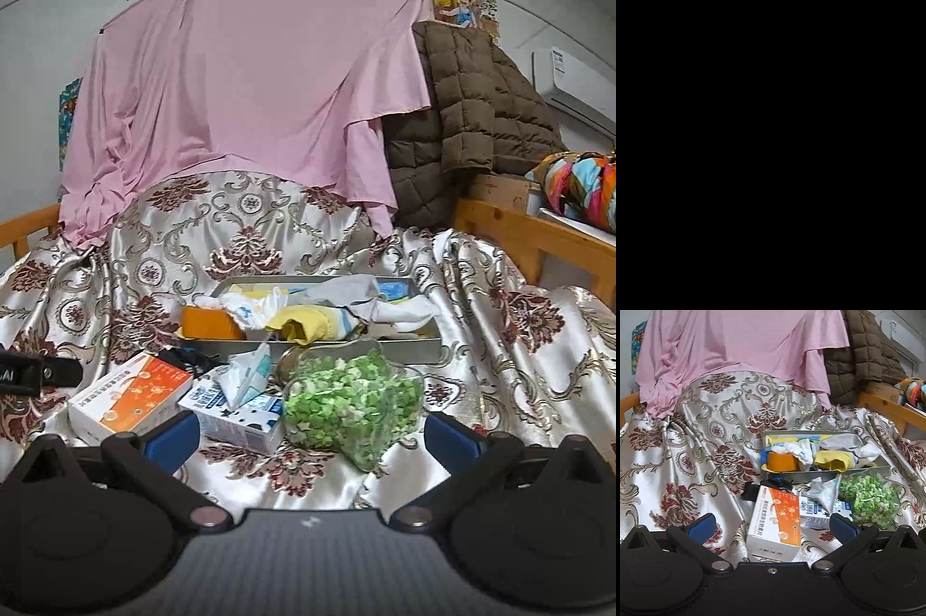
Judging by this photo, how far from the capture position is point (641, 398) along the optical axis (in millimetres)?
606

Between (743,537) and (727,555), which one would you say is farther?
(743,537)

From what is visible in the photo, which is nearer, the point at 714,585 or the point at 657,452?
the point at 714,585

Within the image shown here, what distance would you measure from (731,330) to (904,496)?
45.72 inches

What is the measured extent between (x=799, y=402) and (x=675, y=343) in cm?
83.6

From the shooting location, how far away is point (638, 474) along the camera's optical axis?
256 mm

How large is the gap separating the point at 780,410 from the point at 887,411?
1.642ft

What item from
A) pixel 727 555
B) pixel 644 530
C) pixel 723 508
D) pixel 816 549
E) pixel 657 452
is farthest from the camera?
pixel 657 452

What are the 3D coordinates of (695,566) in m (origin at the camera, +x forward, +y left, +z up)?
(0.051, 0.028, -0.037)

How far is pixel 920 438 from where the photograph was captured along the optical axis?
1.757 ft

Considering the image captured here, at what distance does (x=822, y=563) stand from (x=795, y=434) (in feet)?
1.937

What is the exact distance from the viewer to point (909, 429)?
1.922 feet

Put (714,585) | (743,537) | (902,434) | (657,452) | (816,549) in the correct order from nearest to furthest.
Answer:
(714,585) < (743,537) < (816,549) < (657,452) < (902,434)

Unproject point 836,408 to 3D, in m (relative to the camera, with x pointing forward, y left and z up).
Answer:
(0.821, -0.321, 0.279)

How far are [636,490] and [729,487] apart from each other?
0.191m

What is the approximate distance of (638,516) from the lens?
0.190m

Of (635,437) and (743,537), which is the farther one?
(635,437)

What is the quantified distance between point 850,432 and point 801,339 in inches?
25.47

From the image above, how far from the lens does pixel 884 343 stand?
2.371 feet

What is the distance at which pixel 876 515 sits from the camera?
0.317 meters

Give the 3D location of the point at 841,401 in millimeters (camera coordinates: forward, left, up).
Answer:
(862, -370, 337)

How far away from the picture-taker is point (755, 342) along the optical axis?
0.910m

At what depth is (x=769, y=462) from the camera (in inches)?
15.97
